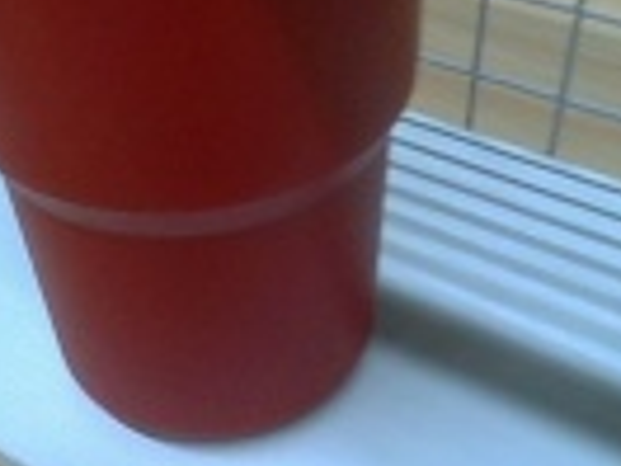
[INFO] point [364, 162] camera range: 0.18 meters
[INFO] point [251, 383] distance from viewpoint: 0.20 meters
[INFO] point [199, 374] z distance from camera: 0.20 meters
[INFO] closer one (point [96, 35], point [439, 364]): point [96, 35]
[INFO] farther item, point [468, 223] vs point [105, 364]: point [468, 223]
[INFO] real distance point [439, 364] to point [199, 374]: 0.06 meters
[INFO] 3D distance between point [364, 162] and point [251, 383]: 0.05 meters
